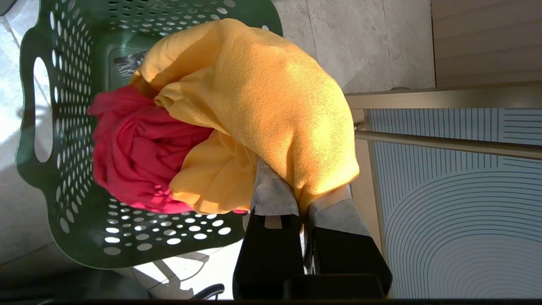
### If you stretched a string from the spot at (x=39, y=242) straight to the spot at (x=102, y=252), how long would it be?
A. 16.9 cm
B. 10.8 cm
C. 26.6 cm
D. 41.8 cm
C. 26.6 cm

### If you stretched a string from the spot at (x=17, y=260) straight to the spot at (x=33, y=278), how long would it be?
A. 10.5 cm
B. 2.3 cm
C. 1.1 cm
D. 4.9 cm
D. 4.9 cm

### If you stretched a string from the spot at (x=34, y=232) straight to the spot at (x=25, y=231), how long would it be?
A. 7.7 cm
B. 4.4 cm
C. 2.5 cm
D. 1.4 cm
D. 1.4 cm

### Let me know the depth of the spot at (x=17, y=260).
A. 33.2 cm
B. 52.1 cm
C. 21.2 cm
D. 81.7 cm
B. 52.1 cm

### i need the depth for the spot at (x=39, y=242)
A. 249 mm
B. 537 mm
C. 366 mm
B. 537 mm

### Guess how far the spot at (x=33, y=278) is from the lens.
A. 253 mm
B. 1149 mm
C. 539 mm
C. 539 mm

